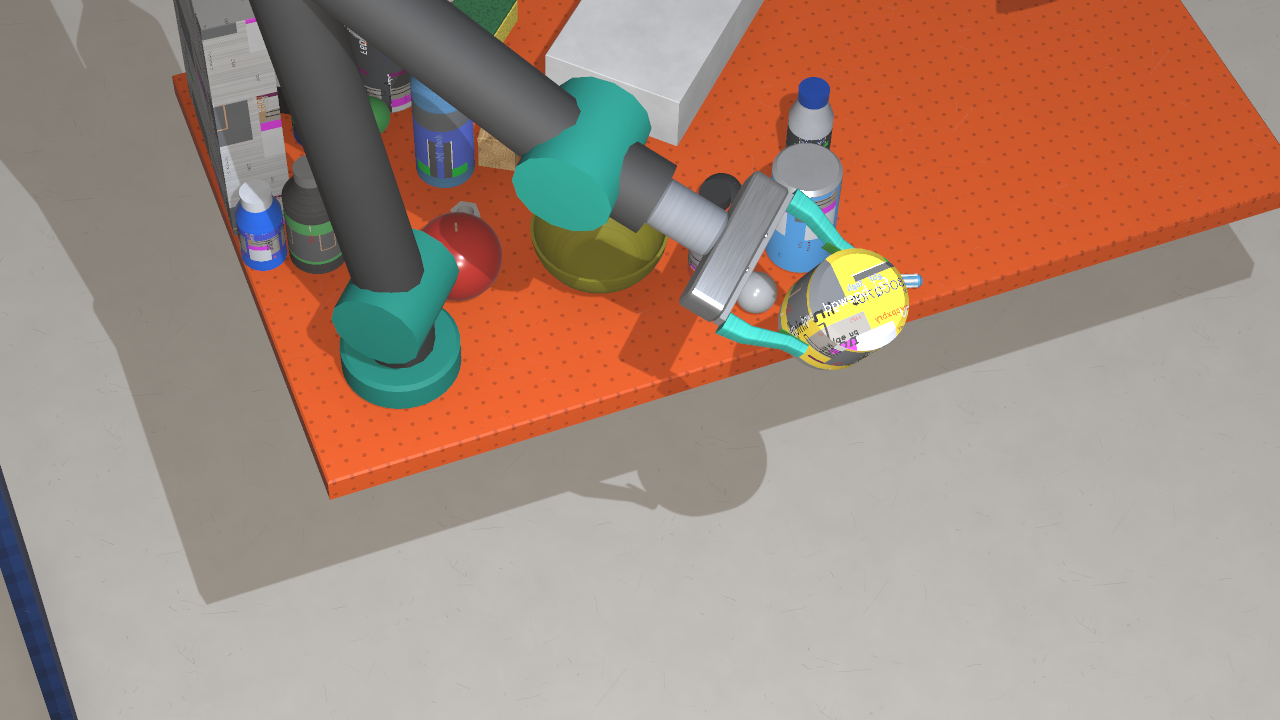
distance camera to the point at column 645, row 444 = 338 centimeters
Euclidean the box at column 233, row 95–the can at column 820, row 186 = 54 centimeters
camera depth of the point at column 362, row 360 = 243 centimeters
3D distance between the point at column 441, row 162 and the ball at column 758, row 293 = 34 centimeters
